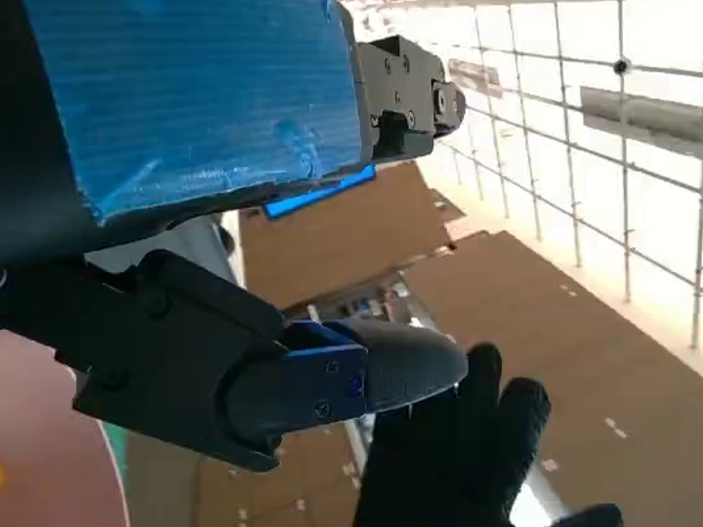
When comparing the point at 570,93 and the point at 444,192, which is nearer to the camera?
the point at 570,93

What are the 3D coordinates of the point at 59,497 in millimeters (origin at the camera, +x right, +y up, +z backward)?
(-166, -133, -295)

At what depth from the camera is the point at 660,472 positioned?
209.2cm

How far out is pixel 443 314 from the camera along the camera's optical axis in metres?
3.42

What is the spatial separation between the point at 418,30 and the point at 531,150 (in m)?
2.00

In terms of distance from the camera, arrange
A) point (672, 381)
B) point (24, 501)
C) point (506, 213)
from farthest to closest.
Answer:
point (506, 213)
point (672, 381)
point (24, 501)

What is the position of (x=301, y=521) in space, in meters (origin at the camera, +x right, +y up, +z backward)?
(-0.234, -1.214, -2.401)

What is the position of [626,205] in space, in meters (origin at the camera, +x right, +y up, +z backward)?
(1.881, 0.396, -3.442)

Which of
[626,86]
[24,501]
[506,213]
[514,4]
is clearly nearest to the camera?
[24,501]

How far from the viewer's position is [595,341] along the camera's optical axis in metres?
2.81

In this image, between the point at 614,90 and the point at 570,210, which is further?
the point at 570,210

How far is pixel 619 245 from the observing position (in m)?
3.66

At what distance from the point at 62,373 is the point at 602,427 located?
2.56 meters

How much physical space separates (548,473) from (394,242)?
2292 millimetres

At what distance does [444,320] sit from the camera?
3.36m

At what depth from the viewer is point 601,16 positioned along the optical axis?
3.09 m

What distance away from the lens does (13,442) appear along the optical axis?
0.950 ft

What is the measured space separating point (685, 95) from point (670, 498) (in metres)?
2.06

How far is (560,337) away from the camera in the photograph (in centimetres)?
291.7

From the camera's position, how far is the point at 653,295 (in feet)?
11.17

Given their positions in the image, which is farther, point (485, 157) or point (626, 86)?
point (485, 157)

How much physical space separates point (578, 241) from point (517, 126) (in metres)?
1.12

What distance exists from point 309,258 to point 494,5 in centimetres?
250.7
